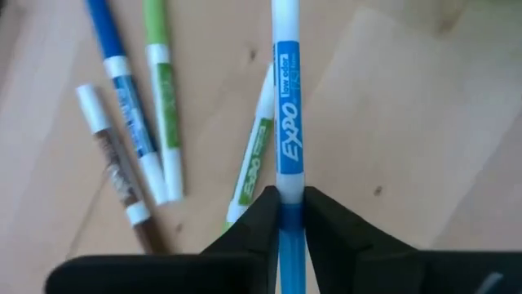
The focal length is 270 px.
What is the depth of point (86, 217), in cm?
15.6
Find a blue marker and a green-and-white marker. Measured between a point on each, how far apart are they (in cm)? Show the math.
Blue marker: at (115, 62), depth ≈ 14.5 cm
Green-and-white marker: at (158, 52), depth ≈ 14.2 cm
Gap across the image ≈ 2.6 cm
Depth gap = 14.5 − 14.2 = 0.3 cm
Straight-line distance = √(gap across the image² + depth gap²) = √(2.6² + 0.3²) = 2.6 cm
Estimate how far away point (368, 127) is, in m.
0.13
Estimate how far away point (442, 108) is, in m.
0.13
